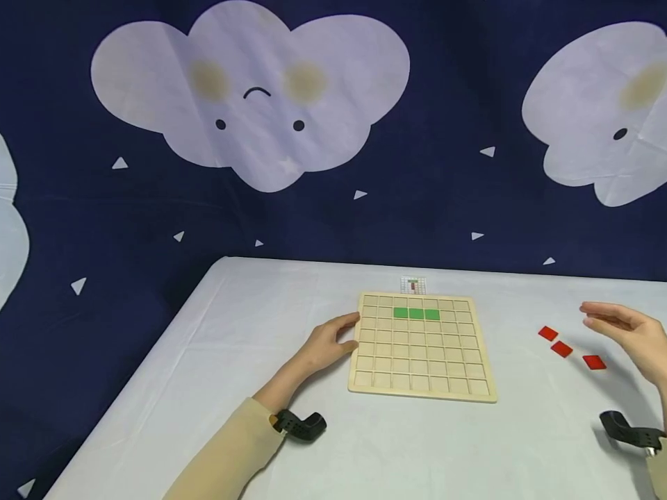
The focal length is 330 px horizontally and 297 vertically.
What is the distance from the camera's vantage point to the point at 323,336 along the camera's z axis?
50.9cm

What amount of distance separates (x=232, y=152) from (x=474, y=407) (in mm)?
592

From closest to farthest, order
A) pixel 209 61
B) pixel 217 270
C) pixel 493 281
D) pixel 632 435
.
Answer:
pixel 632 435
pixel 209 61
pixel 493 281
pixel 217 270

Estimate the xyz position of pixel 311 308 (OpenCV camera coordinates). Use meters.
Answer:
(-0.041, 0.124, 0.633)

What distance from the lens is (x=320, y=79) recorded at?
478 millimetres

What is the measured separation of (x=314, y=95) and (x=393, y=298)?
0.418 meters

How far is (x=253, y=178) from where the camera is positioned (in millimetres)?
612

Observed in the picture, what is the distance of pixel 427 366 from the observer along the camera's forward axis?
1.689 feet

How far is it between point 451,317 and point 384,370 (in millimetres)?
173

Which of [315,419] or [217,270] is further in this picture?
[217,270]

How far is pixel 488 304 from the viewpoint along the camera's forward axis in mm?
604

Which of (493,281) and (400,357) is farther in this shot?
(493,281)

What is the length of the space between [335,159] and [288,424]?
0.446m

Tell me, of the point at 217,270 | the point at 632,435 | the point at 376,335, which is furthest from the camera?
the point at 217,270

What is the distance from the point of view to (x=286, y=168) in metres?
0.584

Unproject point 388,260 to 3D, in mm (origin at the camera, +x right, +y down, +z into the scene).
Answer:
(124, 26, 720)

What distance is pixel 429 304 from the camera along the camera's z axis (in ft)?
2.033

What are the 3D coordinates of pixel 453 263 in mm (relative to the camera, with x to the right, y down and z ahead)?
(264, 33, 703)

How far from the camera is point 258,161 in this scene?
585 mm

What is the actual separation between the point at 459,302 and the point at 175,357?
517 mm

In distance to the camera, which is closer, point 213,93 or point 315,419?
point 315,419

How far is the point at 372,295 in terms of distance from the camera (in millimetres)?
644

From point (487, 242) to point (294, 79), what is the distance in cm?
48.2
